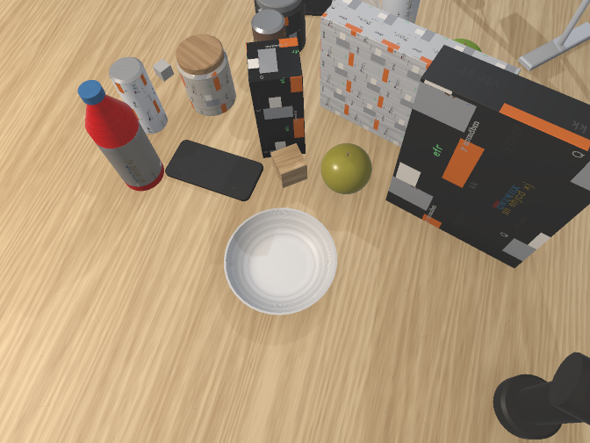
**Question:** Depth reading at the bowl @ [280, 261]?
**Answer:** 0.695 m

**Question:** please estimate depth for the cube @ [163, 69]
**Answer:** 0.839 m

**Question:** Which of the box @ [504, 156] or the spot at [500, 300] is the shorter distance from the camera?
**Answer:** the box @ [504, 156]

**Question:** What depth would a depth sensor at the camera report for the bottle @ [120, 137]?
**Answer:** 0.636 m

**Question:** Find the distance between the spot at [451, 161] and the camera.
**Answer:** 0.565 m

